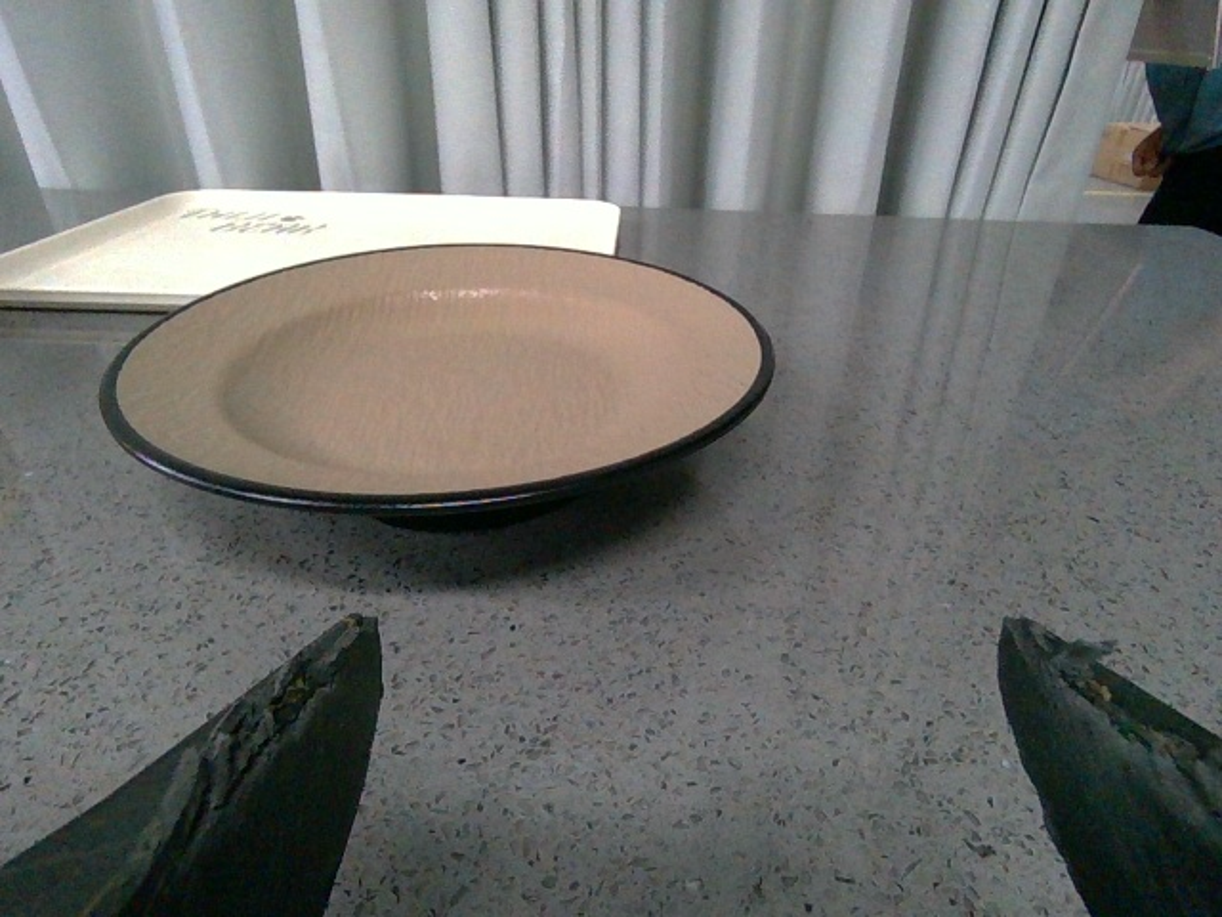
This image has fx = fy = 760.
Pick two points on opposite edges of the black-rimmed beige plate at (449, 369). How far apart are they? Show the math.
Physical size ≈ 20.0 cm
Edge pixels: (102, 384), (768, 384)
Apparent size = 768 − 102 = 666 px
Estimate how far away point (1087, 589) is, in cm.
23.0
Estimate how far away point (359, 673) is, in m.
0.092
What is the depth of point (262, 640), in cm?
20.4
